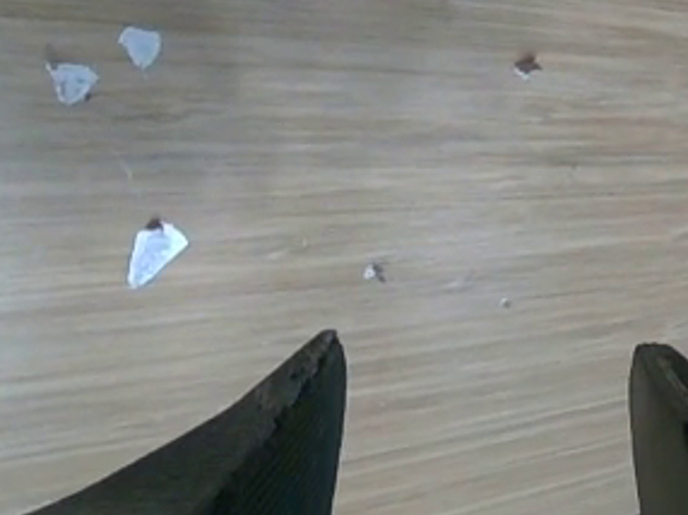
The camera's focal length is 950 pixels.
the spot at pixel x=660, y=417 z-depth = 0.11 meters.
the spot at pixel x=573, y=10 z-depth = 0.16 meters.
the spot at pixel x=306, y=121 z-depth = 0.16 meters.
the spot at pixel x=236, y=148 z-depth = 0.16 meters.
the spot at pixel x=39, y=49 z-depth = 0.13 meters.
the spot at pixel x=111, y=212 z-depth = 0.16 meters.
